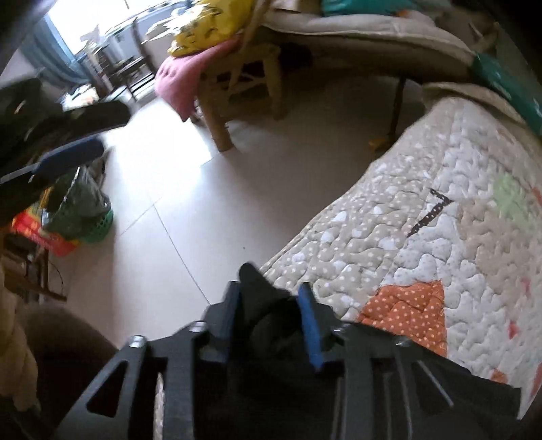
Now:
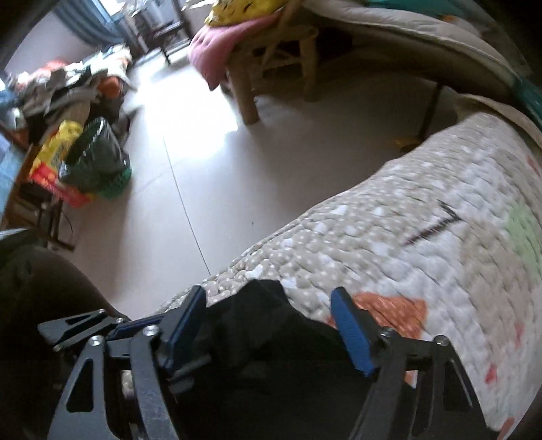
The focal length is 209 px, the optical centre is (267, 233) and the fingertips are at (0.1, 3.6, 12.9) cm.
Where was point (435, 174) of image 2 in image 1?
[419, 166]
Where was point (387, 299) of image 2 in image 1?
[406, 287]
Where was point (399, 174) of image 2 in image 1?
[386, 173]
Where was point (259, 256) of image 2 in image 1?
[272, 276]
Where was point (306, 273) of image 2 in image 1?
[325, 282]
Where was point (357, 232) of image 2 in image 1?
[363, 233]
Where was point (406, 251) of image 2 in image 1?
[411, 240]
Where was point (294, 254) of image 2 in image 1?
[308, 266]
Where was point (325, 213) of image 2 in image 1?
[326, 222]
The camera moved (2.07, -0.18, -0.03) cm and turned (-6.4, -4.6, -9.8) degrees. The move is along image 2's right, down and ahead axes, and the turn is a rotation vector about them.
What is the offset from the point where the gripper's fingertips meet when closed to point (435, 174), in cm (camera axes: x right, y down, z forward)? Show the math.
In image 1: (419, 166)
Lens distortion: large, but it mostly cancels out here
With the camera's turn undone = (419, 166) rotated by (6.4, 4.6, 9.8) degrees = (465, 166)
Parallax in x = 465 − 435 = 30 px
Pixels from centre = 465 − 267 = 198 px
Depth = (focal length × move right − pixels from centre × move ahead) / parallax = (209 × 2.07 − 198 × (-0.03)) / 30 = (432.63 − (-5.94)) / 30 = 438.57 / 30 = 14.6 cm
Right of the camera ≈ 16.0 cm
Down from the camera ≈ -5.6 cm
Offset = (right, down, depth) − fingertips = (16.0, -5.6, 14.6) − (0.1, 3.6, 12.9) = (15.9, -9.2, 1.7) cm
Between the fingers? no
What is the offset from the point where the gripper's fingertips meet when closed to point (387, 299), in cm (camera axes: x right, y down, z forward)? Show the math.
In image 1: (406, 287)
Lens distortion: too large to triangulate
Depth ≈ 11.4 cm
Right of the camera ≈ 7.7 cm
Down from the camera ≈ 4.3 cm
Offset = (right, down, depth) − fingertips = (7.7, 4.3, 11.4) − (0.1, 3.6, 12.9) = (7.6, 0.7, -1.5) cm
Between the fingers? no
